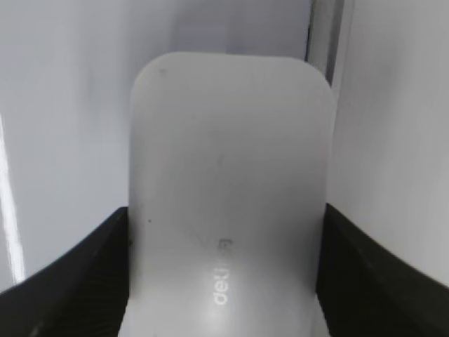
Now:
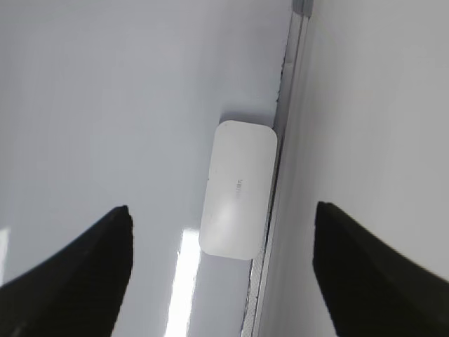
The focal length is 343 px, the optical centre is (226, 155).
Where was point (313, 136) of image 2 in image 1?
[400, 31]
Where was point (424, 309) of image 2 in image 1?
on the gripper
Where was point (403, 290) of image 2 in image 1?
on the gripper
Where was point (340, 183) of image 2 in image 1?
out of view
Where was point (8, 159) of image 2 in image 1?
out of view
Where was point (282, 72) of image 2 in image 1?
out of view
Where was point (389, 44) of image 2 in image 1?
out of view
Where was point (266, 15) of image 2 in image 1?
out of view
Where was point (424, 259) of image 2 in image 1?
out of view
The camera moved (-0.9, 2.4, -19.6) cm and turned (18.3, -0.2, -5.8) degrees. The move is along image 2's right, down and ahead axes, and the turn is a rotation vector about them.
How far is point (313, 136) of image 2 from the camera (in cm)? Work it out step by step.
Same point in image 1: (400, 31)
Lens distortion: small
With the camera's turn undone = (400, 31) rotated by (-18.3, 0.2, 5.8) degrees = (398, 162)
Shift in x = 398 − 313 = 85 px
Pixels from centre = 398 − 226 = 172 px
Depth = (focal length × move right − pixels from centre × move ahead) / shift = (343 × (-0.9) − 172 × (-19.6)) / 85 = (-308.7 − (-3371.2)) / 85 = 3062.5 / 85 = 36.0 cm
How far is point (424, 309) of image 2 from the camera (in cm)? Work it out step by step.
Same point in image 1: it moves with the camera, so can't triangulate
Depth ≈ 6.3 cm
